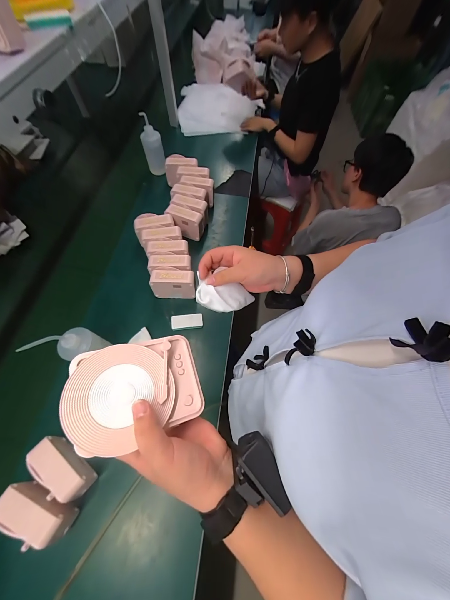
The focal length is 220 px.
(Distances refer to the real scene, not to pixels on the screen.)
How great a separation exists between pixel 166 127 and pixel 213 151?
248 mm

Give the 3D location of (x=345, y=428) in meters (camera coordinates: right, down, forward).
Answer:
(0.097, 0.104, 0.182)

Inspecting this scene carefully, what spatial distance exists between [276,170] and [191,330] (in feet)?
3.149

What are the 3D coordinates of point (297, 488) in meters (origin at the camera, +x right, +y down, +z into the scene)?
(0.061, 0.158, 0.189)

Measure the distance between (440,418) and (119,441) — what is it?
0.832ft

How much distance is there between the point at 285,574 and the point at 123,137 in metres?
1.683

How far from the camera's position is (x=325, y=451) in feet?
0.598

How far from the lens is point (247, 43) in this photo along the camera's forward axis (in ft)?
4.740

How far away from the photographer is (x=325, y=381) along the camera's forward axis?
0.212 metres

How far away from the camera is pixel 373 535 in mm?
141

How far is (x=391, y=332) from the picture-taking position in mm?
197

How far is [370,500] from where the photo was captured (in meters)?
0.150

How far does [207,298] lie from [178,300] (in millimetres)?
377

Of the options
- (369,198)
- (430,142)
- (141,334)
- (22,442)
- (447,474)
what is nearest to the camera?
(447,474)

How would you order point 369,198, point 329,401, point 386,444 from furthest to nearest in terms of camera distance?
point 369,198
point 329,401
point 386,444

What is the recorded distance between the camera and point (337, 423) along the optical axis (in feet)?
0.615

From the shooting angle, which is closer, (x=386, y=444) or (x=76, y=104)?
(x=386, y=444)

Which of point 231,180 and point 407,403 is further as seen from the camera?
point 231,180

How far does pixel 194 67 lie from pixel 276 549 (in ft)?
6.407

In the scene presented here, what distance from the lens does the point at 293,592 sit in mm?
202

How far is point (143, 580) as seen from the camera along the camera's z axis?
1.555 feet

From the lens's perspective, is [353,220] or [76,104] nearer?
[353,220]

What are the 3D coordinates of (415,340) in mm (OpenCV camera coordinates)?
(151, 32, 179)
